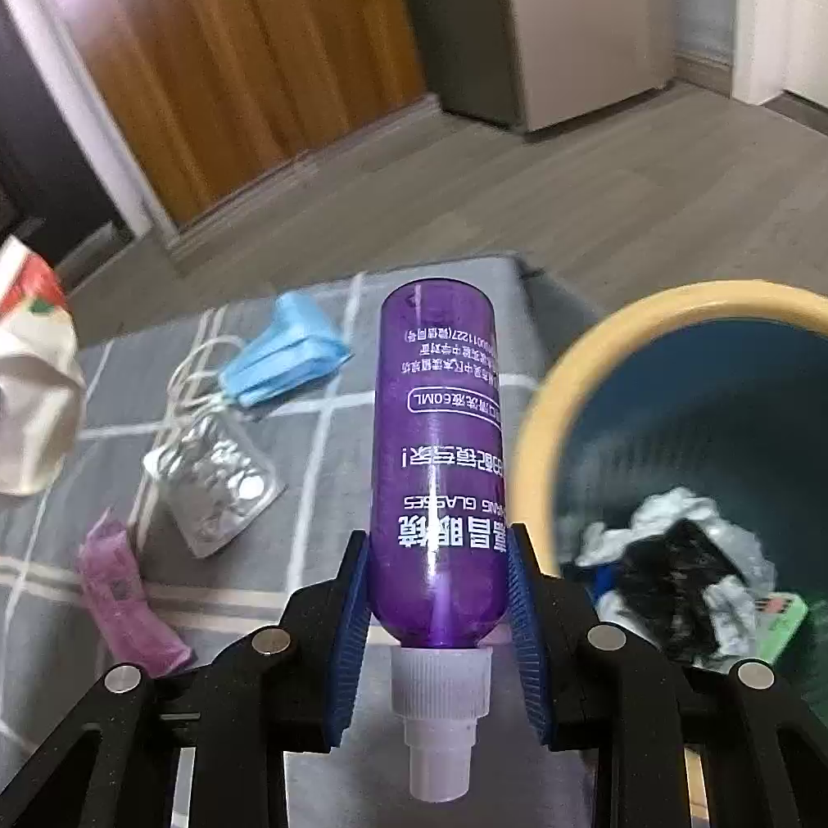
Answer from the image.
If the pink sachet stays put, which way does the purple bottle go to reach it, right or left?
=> Left.
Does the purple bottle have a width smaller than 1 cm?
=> Nope.
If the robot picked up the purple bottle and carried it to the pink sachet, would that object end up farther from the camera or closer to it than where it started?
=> Farther.
